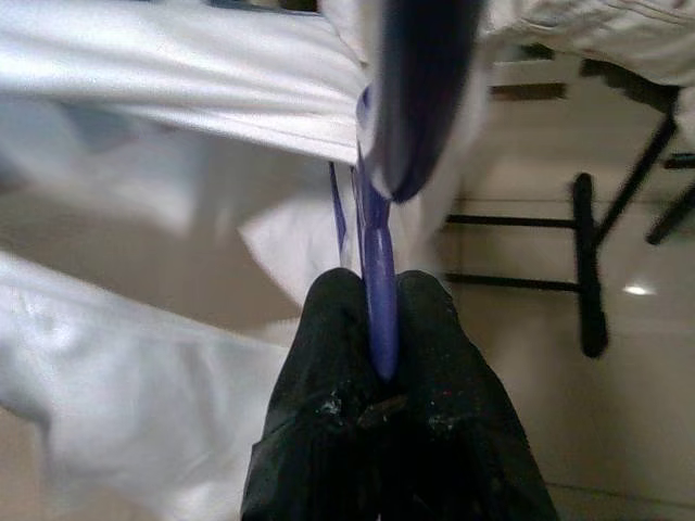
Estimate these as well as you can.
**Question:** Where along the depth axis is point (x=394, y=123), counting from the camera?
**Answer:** 6.9 cm

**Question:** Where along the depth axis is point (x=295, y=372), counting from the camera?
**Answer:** 6.4 cm

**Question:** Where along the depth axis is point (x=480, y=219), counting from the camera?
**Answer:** 86.9 cm

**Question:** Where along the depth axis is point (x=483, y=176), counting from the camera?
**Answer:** 91.1 cm

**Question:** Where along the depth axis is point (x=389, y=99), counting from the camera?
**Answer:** 6.6 cm

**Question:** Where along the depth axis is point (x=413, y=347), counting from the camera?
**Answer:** 6.8 cm

